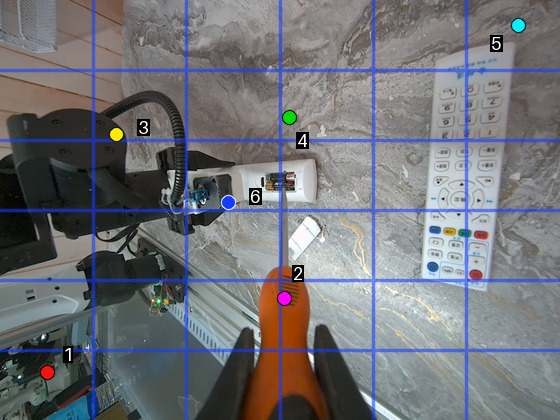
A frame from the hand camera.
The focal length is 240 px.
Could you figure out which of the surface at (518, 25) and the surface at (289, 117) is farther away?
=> the surface at (289, 117)
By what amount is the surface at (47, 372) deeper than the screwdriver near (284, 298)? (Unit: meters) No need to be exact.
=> 0.93 m
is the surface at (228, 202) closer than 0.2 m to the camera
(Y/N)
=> N
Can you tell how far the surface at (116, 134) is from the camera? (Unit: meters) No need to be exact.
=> 0.20 m
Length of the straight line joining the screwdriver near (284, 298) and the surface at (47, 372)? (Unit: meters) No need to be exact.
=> 1.51 m
